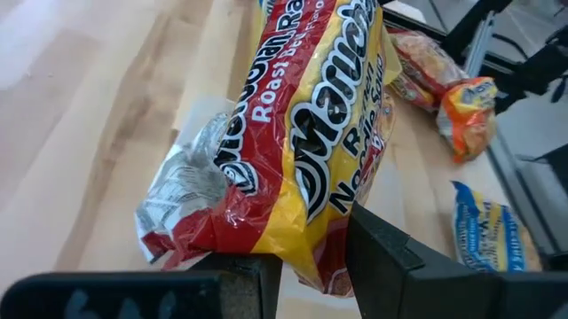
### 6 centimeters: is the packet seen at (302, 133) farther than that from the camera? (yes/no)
Yes

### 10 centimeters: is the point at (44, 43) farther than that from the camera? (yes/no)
Yes

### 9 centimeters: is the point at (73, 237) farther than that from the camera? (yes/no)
Yes

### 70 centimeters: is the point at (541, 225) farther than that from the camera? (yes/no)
Yes

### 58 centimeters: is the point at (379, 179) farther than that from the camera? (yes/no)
No

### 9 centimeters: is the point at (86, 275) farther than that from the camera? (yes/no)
No

